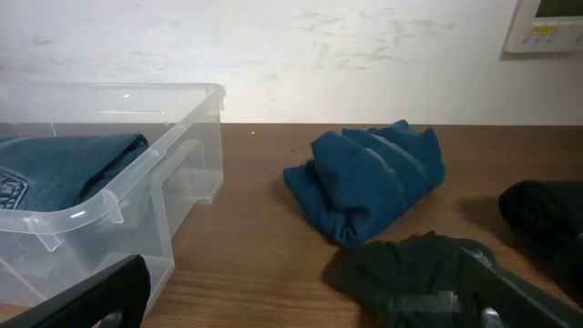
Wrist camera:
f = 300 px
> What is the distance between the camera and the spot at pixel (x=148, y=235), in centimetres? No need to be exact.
27 centimetres, roughly.
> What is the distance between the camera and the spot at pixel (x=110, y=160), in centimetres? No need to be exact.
33 centimetres, roughly.
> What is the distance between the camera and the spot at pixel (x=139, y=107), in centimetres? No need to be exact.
42 centimetres, roughly.
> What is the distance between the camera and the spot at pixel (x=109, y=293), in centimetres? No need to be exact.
7 centimetres, roughly.
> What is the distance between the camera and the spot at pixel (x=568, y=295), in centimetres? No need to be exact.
26 centimetres, roughly.
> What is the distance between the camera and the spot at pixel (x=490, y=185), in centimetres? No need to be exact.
41 centimetres, roughly.
